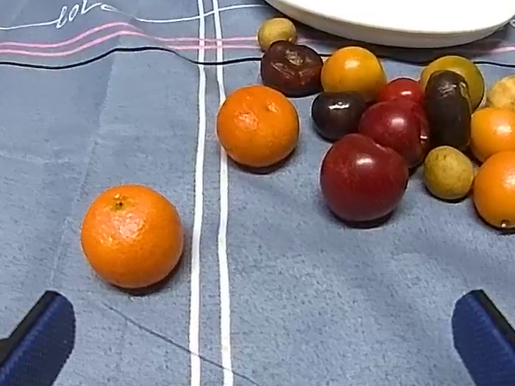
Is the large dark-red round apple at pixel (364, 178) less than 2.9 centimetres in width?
No

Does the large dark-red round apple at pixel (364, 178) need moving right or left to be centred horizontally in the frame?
Left

